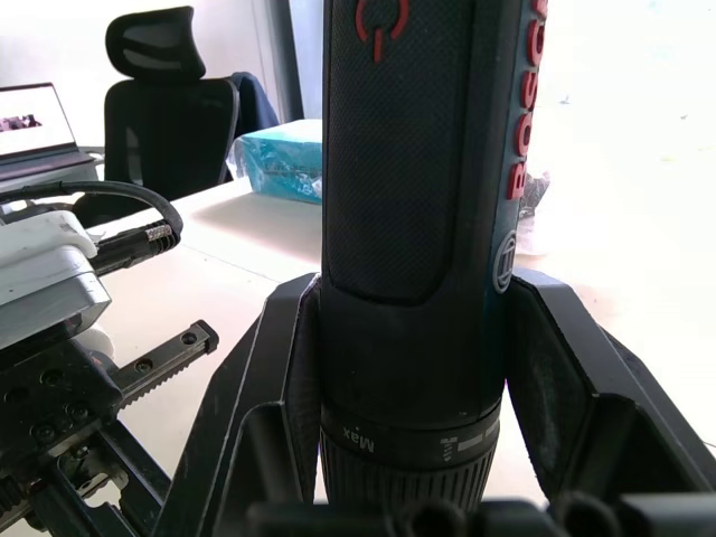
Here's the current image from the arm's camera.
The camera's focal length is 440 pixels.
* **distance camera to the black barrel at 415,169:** 0.07 meters
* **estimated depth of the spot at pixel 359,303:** 0.07 meters
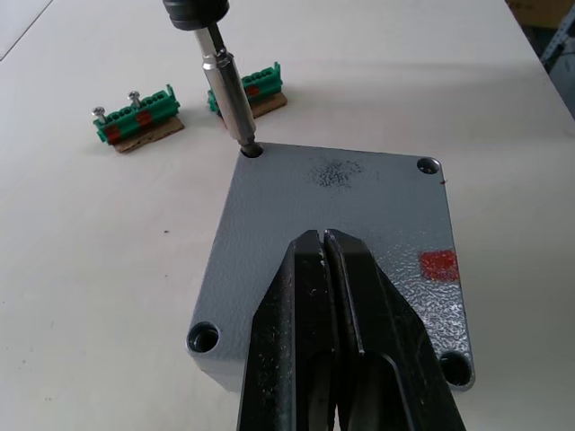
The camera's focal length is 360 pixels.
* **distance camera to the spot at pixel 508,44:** 0.26 meters
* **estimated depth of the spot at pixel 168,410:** 0.13 meters
